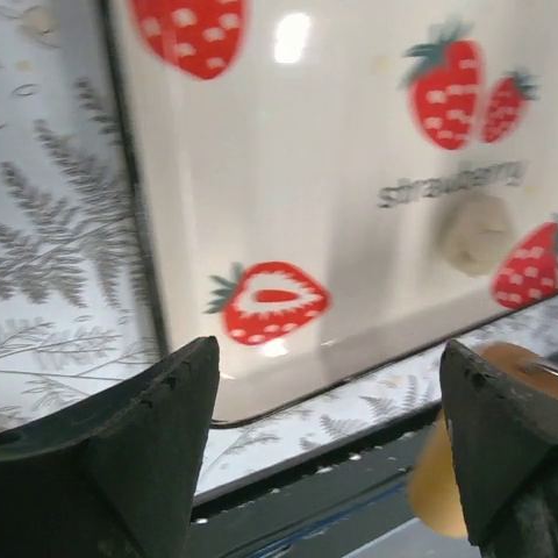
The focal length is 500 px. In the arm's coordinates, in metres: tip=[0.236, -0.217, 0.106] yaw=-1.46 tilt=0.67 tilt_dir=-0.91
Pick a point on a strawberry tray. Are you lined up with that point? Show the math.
Strawberry tray: pixel (390, 144)
Where the gripper would land, going straight down: (209, 238)
Offset right in the image ~ 0.094 m
Offset up in the image ~ 0.027 m
Image right, in the arm's axes = (cos(yaw), sin(yaw)) = (cos(-1.46), sin(-1.46)) = (0.111, -0.994)
Image up, in the arm's axes = (-sin(yaw), cos(yaw)) = (0.994, 0.111)
Move = offset right * image right + offset up * image up = 0.094 * (0.111, -0.994) + 0.027 * (0.994, 0.111) = (0.037, -0.090) m
New position = tip + move = (0.236, -0.217) + (0.037, -0.090) = (0.273, -0.307) m
Length of the move = sqrt(0.037**2 + (-0.090)**2) = 0.097 m
Lined up (within 0.02 m)? 0.097 >= 0.02, so no
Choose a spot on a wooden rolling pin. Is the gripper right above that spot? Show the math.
Wooden rolling pin: pixel (434, 494)
Where the gripper would land, going straight down: (209, 238)
Offset right in the image ~ 0.059 m
Offset up in the image ~ -0.111 m
Image right, in the arm's axes = (cos(yaw), sin(yaw)) = (cos(-1.46), sin(-1.46)) = (0.111, -0.994)
Image up, in the arm's axes = (-sin(yaw), cos(yaw)) = (0.994, 0.111)
Move = offset right * image right + offset up * image up = 0.059 * (0.111, -0.994) + (-0.111) * (0.994, 0.111) = (-0.104, -0.071) m
New position = tip + move = (0.236, -0.217) + (-0.104, -0.071) = (0.132, -0.288) m
Length of the move = sqrt((-0.104)**2 + (-0.071)**2) = 0.126 m
Lined up (within 0.02 m)? 0.126 >= 0.02, so no
